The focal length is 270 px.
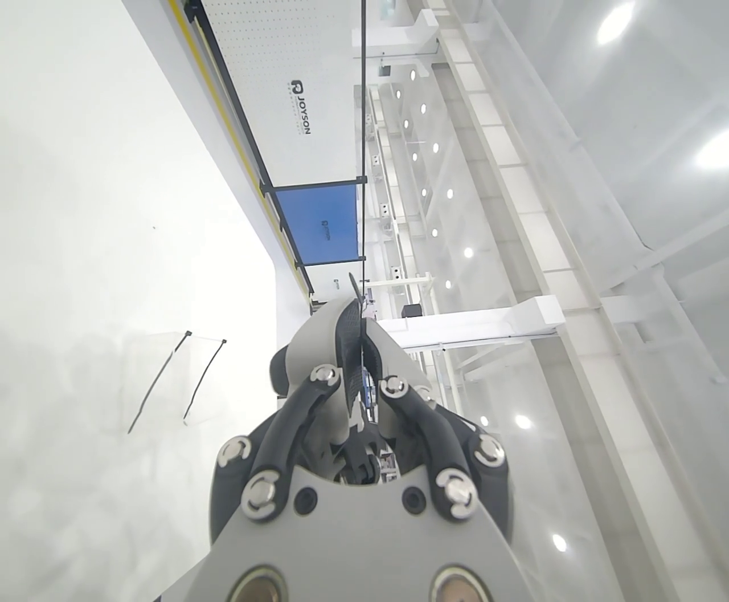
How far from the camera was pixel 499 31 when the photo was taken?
3.335 m

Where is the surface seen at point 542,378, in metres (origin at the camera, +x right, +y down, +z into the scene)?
(2.272, 0.738, 3.172)

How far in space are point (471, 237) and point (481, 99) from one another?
1899 mm

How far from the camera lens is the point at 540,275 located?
2876 mm

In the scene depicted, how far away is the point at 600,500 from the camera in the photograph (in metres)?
2.506

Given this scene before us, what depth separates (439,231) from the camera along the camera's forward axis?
201.04 inches

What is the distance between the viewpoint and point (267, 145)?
6.803 ft

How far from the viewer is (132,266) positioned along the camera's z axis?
26.1 cm

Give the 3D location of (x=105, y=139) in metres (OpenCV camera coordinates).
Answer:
(-0.238, -0.168, 0.234)

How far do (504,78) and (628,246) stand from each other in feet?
9.359

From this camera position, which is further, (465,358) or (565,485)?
(465,358)

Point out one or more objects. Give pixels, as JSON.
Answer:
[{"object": "tie", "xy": [357, 287]}]

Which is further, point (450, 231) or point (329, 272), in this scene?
point (450, 231)

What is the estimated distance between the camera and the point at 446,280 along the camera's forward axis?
495.7 cm

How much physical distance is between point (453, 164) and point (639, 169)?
2.792 metres

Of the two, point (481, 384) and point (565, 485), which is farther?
point (481, 384)

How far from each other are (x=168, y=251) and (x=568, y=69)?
13.584ft

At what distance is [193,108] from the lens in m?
1.466
